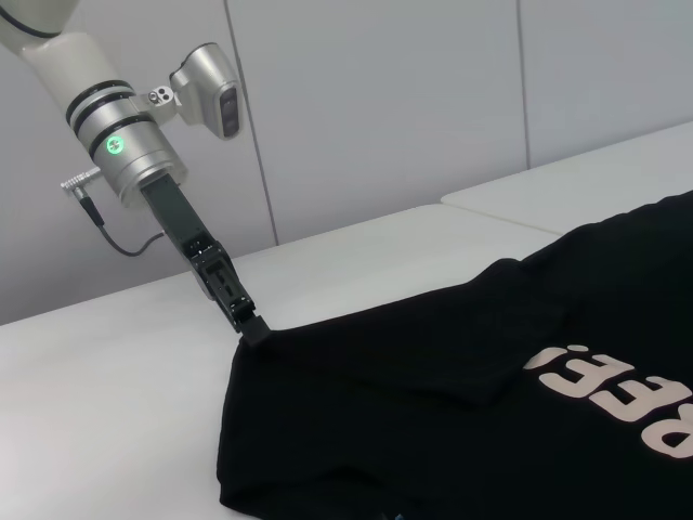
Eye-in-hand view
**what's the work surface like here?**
It's a smooth, plain white surface, like a tabletop.

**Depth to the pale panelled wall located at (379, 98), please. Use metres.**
0.879m

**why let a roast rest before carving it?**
Resting lets the juices redistribute so less runs out when you cut the meat.

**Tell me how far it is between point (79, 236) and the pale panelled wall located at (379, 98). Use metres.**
0.418m

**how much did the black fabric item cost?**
I can't tell its price from a photo.

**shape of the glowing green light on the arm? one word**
Round

